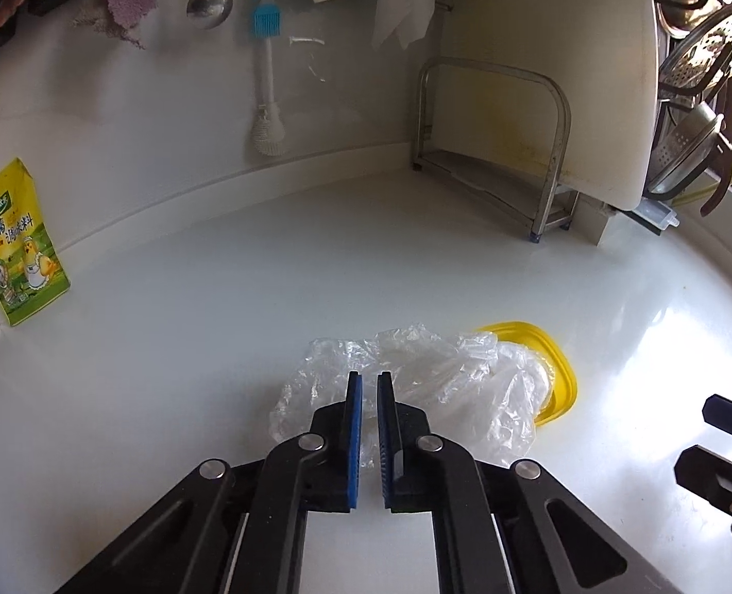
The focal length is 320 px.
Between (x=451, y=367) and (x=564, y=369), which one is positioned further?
(x=564, y=369)

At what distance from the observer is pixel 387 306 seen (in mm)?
226

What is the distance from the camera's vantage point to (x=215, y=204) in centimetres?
32.7

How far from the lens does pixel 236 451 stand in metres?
0.145

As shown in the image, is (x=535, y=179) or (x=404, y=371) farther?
(x=535, y=179)

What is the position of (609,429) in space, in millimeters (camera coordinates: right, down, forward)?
(154, 83, 143)

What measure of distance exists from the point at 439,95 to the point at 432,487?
1.336ft

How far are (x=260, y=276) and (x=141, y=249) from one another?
17.7 cm

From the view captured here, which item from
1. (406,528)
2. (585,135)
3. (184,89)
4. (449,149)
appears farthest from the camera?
(449,149)

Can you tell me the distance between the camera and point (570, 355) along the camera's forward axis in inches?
7.40

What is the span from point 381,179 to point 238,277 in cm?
23.5

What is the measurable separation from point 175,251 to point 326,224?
0.163 meters

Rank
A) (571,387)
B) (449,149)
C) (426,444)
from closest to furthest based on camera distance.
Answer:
(426,444) < (571,387) < (449,149)

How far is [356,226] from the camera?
305mm

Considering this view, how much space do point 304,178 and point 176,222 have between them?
16.4 cm

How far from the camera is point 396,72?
327 millimetres

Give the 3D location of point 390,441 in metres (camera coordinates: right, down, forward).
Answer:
(0.007, 0.041, 0.082)

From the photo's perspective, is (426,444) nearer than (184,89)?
Yes

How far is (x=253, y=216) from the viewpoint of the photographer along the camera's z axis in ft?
1.075

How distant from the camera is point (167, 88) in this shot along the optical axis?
222 mm

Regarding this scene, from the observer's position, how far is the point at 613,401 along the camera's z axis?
15.7cm

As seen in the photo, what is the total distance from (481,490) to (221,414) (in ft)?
0.500

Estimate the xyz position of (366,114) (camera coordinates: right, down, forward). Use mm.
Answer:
(-1, -231, 352)
